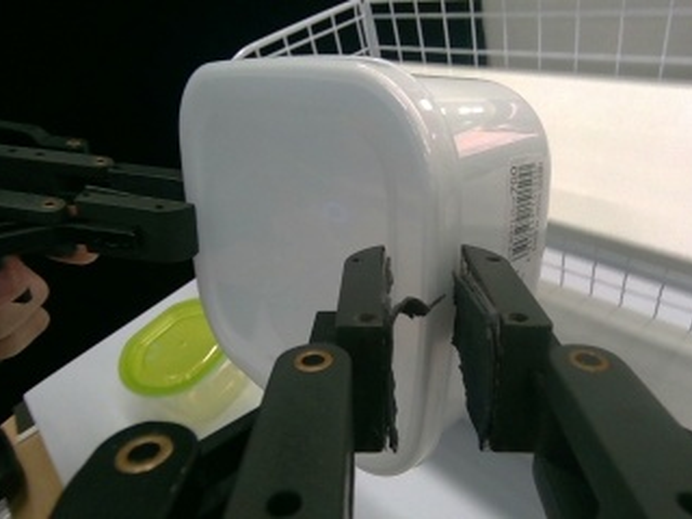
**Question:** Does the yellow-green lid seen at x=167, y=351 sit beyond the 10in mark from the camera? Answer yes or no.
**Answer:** yes

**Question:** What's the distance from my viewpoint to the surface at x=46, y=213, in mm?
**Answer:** Roughly 178mm from the viewpoint.

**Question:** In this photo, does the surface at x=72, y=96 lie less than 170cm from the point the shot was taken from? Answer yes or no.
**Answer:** yes

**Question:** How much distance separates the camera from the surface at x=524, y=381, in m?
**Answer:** It's about 0.074m away.

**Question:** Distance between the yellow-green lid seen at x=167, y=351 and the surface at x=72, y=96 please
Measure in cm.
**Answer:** 84.9cm or so.

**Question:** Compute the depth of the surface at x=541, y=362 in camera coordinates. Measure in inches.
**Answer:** The depth is 2.9in.

